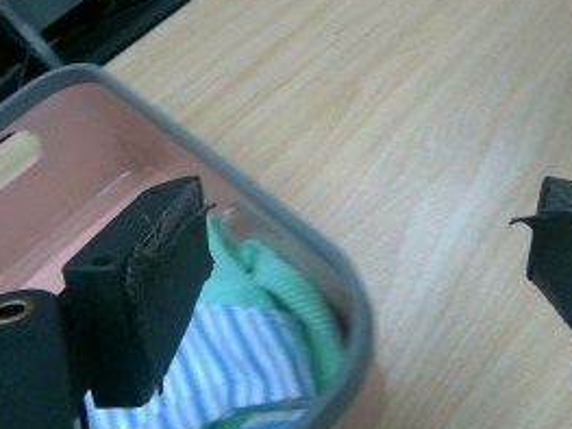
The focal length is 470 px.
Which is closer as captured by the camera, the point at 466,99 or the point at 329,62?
the point at 466,99

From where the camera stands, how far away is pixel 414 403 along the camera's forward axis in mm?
209

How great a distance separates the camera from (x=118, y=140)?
1.106 ft

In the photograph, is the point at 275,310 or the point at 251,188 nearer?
the point at 251,188

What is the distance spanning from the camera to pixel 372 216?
273 millimetres

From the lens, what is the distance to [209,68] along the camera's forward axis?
1.346 feet

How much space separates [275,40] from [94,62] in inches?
66.10

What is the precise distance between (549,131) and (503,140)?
0.026m

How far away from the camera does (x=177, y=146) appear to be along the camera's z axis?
0.248 meters

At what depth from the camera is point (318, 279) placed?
0.650 ft

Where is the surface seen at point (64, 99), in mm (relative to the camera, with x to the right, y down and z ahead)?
(-137, -72, 310)

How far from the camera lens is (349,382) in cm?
14.2

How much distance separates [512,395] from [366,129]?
0.603 feet

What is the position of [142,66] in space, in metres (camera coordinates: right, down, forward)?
(-0.130, -0.136, 0.447)

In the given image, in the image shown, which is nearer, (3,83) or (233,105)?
(233,105)

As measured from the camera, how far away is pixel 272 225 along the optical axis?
0.195 m

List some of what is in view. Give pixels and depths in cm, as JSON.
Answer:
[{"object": "cloth", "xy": [255, 334], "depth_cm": 22.7}]

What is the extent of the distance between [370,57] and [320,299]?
0.697 ft
